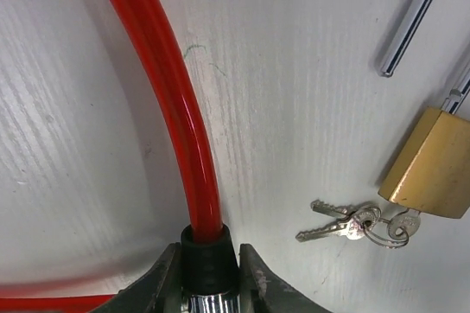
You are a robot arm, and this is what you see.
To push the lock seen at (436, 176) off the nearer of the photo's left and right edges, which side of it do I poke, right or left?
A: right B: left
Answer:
B
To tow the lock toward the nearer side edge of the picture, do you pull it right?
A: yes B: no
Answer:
A
